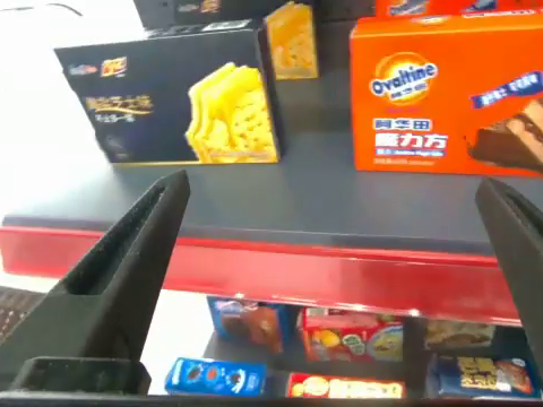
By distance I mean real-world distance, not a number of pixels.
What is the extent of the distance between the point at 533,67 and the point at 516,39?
0.020 meters

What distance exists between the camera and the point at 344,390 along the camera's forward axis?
505 millimetres

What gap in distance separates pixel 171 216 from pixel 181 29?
0.197 meters

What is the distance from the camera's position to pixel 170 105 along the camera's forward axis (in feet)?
0.940

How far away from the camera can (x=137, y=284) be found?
0.090 meters

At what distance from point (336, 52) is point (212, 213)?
0.285m

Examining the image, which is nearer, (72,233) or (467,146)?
(467,146)

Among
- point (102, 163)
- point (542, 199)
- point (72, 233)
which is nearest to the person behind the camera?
point (542, 199)

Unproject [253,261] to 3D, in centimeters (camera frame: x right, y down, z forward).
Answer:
(-1.1, 3.8, 24.5)

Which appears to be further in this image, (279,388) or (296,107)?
(279,388)

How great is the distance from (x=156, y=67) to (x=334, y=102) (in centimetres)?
18.0

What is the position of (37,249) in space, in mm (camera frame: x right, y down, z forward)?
(-184, 36, 306)

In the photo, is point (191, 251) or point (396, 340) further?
point (396, 340)

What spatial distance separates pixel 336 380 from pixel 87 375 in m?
0.518

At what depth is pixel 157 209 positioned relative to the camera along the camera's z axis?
105mm

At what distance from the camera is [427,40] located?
207 mm

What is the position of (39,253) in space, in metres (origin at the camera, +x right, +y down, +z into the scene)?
(-0.184, 0.040, 0.308)

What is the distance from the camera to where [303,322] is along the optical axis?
58.0 cm

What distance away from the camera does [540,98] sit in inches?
8.14

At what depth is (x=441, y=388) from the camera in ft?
1.292

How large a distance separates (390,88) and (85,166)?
0.925 feet

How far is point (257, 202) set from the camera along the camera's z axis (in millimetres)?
269

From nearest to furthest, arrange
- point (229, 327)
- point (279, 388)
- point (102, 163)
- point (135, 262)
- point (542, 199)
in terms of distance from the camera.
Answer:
point (135, 262), point (542, 199), point (102, 163), point (279, 388), point (229, 327)
